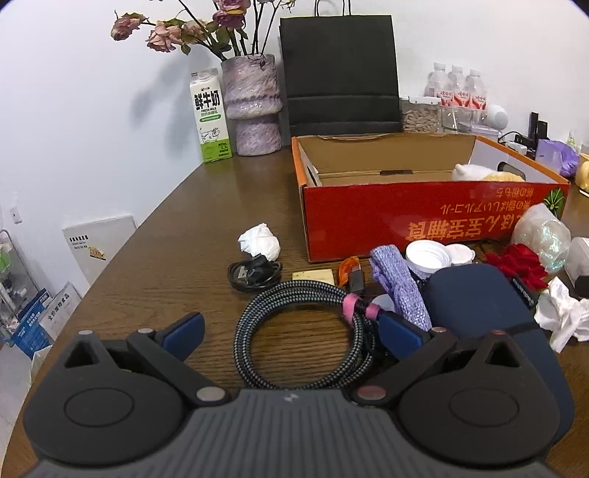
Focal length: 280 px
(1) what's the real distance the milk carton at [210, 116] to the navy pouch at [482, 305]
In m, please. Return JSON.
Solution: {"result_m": 0.648}
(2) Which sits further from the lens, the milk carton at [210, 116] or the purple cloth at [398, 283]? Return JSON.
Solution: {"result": "milk carton"}
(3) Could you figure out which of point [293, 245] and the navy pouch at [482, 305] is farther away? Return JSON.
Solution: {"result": "point [293, 245]"}
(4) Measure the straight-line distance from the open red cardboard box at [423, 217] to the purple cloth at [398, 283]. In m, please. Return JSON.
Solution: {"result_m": 0.094}
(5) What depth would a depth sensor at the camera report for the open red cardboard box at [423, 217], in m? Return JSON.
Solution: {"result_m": 0.216}
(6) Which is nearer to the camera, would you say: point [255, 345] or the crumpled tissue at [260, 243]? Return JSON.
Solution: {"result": "point [255, 345]"}
